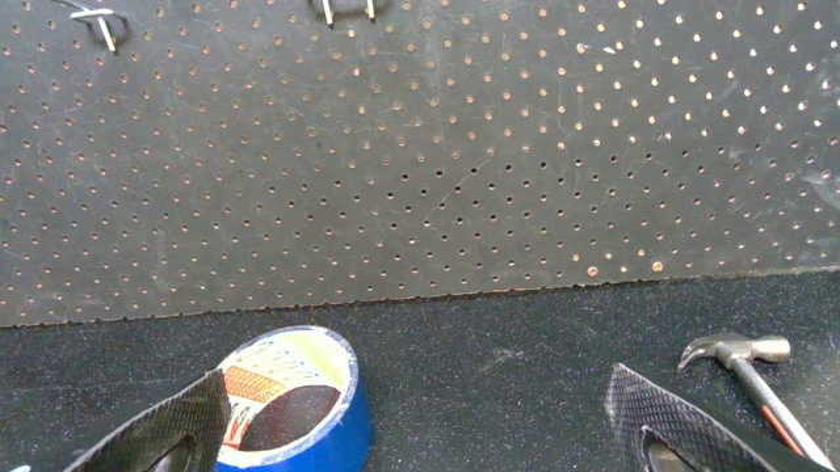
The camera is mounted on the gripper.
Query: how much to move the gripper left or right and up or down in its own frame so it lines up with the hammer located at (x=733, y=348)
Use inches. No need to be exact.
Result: 8 inches right and 4 inches down
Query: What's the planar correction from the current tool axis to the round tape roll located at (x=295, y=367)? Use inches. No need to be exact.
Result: 3 inches left and 5 inches down
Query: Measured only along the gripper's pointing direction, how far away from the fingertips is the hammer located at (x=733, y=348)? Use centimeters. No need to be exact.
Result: roughly 13 centimeters
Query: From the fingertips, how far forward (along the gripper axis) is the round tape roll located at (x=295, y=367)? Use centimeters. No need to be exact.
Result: roughly 13 centimeters
